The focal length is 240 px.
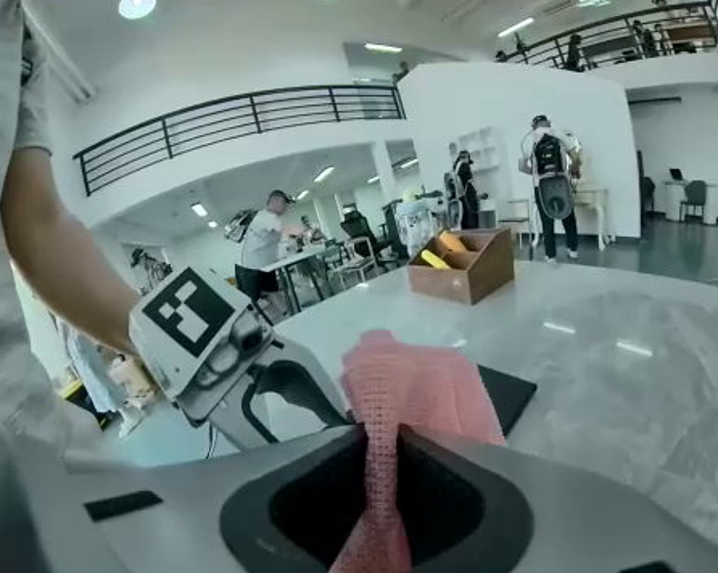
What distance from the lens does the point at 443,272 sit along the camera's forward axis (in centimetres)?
48.7

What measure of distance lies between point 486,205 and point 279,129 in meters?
3.648

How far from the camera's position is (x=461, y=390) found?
4.29 inches

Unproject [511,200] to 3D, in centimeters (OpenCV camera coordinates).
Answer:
(233.4, -138.4, 327.8)

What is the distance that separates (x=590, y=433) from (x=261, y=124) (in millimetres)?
4921

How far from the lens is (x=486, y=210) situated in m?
3.400

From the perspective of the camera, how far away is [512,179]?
3144mm

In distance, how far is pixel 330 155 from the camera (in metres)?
4.357

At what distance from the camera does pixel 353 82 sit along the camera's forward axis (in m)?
4.167

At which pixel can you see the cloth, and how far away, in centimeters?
[417, 383], 10.5 centimeters

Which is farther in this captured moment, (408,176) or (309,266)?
(408,176)

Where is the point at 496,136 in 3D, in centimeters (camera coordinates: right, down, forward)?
(205.1, -235.8, 308.9)

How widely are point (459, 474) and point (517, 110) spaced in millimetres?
4315

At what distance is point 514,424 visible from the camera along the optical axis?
0.189m

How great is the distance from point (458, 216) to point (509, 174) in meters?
1.083

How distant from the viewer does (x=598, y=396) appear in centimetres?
17.0

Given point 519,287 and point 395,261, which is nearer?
point 519,287

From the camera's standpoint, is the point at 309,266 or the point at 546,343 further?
the point at 309,266
